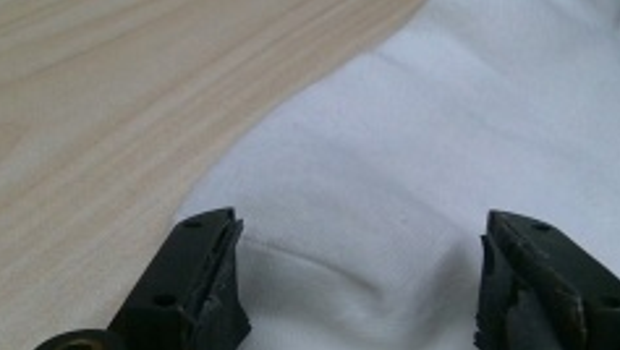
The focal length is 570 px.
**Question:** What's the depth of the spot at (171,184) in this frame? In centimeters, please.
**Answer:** 13

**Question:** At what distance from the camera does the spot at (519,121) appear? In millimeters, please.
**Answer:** 138

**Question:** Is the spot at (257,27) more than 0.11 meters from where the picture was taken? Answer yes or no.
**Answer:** yes

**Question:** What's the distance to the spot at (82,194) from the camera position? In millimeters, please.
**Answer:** 125

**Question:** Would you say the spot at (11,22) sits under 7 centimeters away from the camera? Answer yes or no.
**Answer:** no

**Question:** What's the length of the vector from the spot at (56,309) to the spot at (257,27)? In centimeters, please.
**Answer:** 9

